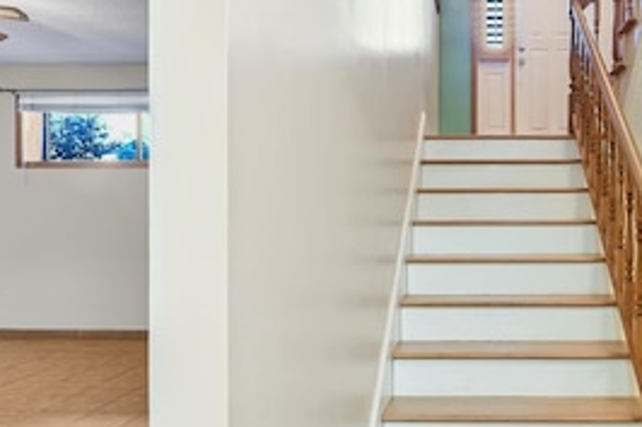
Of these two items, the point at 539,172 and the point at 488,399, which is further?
the point at 539,172

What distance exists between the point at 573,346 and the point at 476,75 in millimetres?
3404

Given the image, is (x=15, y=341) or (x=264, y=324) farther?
(x=15, y=341)

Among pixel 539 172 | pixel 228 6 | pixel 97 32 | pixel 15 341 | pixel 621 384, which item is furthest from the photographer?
pixel 15 341

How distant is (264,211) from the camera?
4.10 feet

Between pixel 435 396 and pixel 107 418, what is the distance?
220cm

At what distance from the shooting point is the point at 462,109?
557 cm

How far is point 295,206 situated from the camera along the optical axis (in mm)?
1465

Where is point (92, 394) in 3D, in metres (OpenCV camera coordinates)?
(-1.40, 1.19, 4.61)

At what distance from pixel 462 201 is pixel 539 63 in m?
2.44

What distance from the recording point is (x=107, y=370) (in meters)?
5.30

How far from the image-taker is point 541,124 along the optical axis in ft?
17.6

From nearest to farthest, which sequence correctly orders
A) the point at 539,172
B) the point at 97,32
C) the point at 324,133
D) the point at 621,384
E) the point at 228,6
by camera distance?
the point at 228,6
the point at 324,133
the point at 621,384
the point at 539,172
the point at 97,32

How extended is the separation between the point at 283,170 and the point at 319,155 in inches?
13.2

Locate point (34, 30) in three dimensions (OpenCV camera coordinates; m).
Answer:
(-2.04, -1.37, 5.55)

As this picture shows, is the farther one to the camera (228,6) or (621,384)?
(621,384)

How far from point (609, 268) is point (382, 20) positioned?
1535mm

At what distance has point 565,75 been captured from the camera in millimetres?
5418

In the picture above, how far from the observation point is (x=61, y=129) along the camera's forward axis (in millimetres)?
6808

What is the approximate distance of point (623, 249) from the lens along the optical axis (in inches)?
103

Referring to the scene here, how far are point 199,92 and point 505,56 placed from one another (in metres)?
4.94

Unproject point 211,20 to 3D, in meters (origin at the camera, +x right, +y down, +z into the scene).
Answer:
(-0.15, -0.29, 1.06)

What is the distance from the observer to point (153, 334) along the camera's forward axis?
1.08 metres
